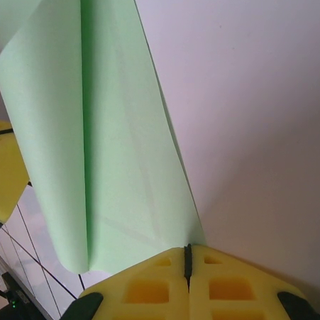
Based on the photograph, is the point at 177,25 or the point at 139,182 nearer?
the point at 177,25

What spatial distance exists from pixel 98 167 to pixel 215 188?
0.199 feet

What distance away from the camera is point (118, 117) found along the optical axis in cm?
9.7

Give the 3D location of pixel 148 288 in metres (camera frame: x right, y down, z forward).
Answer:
(-0.003, 0.033, 0.072)

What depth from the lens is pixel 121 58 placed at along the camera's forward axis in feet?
0.281

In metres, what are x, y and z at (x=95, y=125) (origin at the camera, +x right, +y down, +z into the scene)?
(-0.025, -0.013, 0.110)

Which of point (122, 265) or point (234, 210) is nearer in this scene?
point (234, 210)

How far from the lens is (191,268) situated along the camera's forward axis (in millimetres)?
74

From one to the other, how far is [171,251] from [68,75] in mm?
63

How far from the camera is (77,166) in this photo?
11.4 cm

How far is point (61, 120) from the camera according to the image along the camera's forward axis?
97mm

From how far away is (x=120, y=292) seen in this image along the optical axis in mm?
65

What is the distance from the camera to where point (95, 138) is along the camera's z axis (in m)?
0.113

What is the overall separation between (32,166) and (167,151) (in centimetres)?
5.7

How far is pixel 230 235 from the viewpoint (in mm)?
78

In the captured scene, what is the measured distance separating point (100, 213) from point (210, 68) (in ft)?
0.313

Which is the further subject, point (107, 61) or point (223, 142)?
point (107, 61)

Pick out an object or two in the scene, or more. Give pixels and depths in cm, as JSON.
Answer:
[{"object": "sheet", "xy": [120, 164], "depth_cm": 10.7}]
